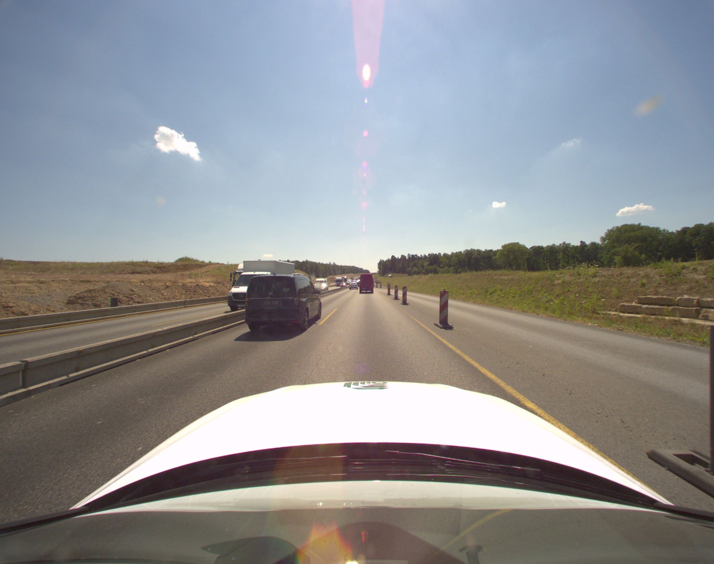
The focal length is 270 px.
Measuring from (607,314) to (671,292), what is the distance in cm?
223

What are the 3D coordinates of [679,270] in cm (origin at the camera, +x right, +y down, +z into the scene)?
(1370, -43, 1152)

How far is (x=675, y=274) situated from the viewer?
38.0ft

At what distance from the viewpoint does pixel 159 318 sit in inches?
478

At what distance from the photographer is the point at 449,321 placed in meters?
9.95

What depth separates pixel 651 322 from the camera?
32.5ft

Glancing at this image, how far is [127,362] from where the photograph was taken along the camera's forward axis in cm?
523

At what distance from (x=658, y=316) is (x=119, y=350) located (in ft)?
54.3

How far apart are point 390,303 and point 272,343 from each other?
41.4 ft

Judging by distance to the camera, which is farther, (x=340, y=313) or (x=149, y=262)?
(x=149, y=262)

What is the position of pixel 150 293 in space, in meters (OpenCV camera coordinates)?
(-17.30, 1.05, 21.89)

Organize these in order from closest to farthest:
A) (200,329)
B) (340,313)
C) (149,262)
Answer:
(200,329)
(340,313)
(149,262)

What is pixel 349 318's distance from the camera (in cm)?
1098

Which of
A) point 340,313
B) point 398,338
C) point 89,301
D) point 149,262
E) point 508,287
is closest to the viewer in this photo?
point 398,338

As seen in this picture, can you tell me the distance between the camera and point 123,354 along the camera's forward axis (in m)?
5.22

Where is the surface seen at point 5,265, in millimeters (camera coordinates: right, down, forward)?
(-67869, -2902, 50836)

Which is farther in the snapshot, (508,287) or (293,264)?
(508,287)

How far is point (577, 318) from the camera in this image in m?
11.3

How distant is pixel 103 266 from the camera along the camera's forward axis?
57.8 metres

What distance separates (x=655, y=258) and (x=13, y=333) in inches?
1040

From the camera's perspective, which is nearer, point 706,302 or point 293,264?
point 706,302

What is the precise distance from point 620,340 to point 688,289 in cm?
763

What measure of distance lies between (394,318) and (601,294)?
11187 millimetres
